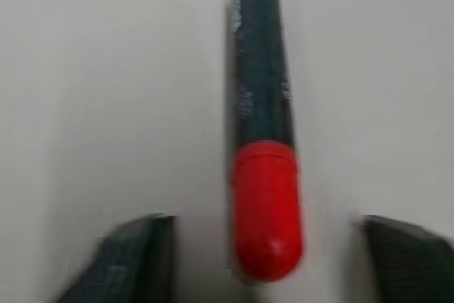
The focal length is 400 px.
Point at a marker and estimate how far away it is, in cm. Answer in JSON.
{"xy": [267, 231], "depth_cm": 8.1}
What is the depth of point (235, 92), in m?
0.11
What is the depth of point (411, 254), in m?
0.08
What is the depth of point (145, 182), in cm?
10.8
